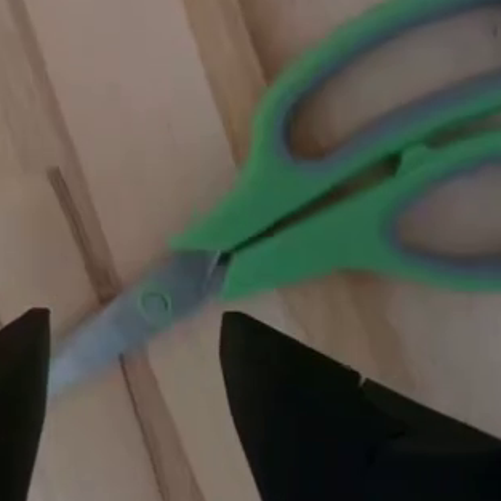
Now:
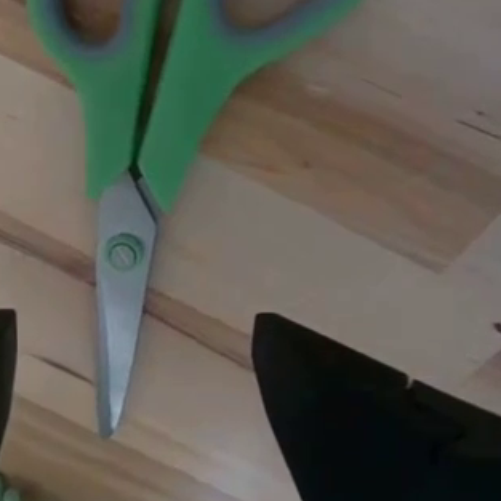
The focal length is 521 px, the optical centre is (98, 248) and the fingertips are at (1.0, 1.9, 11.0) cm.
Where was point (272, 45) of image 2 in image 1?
[395, 263]
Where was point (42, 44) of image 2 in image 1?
[258, 119]
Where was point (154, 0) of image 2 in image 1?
[359, 168]
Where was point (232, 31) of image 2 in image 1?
[387, 235]
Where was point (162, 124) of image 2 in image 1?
[273, 248]
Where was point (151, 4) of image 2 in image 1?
[355, 168]
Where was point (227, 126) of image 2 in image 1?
[312, 286]
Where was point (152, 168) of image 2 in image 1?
[239, 269]
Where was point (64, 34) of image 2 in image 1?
[279, 128]
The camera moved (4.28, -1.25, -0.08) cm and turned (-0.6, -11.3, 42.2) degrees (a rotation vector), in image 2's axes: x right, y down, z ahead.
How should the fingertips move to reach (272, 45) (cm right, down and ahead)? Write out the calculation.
Match in image 1: (395, 263)
Lens distortion: small
Corrected for the turn = (395, 263) rotated by (0.6, 11.3, -42.2) degrees = (459, -12)
Parallax in x = 459 − 272 = 187 px
Pixels from centre = 459 − 98 = 361 px
Depth = (focal length × move right − pixels from centre × move ahead) / parallax = (521 × 4.28 − 361 × (-0.08)) / 187 = (2229.88 − (-28.88)) / 187 = 2258.76 / 187 = 12.1 cm
Right of the camera = (x − centre x) × depth / focal length = (272 − 98) × 12.1 / 521 = 4.0 cm
Down from the camera = (y − centre y) × depth / focal length = (45 − 248) × 12.1 / 521 = -4.7 cm
From the fingertips = (right, down, depth) − fingertips = (4.0, -4.7, 12.1) − (1.0, 1.9, 11.0) = (3.0, -6.6, 1.1) cm
Would the fingertips close on that exact spot? no
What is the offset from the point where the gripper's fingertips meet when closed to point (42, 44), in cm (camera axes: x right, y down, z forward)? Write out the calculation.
Match in image 1: (258, 119)
Lens distortion: small
Corrected for the turn = (258, 119) rotated by (0.6, 11.3, -42.2) degrees = (226, -11)
Parallax in x = 226 − 42 = 184 px
Pixels from centre = 226 − 98 = 128 px
Depth = (focal length × move right − pixels from centre × move ahead) / parallax = (521 × 4.28 − 128 × (-0.08)) / 184 = (2229.88 − (-10.24)) / 184 = 2240.12 / 184 = 12.2 cm
Right of the camera = (x − centre x) × depth / focal length = (42 − 98) × 12.2 / 521 = -1.3 cm
Down from the camera = (y − centre y) × depth / focal length = (44 − 248) × 12.2 / 521 = -4.8 cm
From the fingertips = (right, down, depth) − fingertips = (-1.3, -4.8, 12.2) − (1.0, 1.9, 11.0) = (-2.3, -6.7, 1.2) cm
Would the fingertips close on that exact spot? no
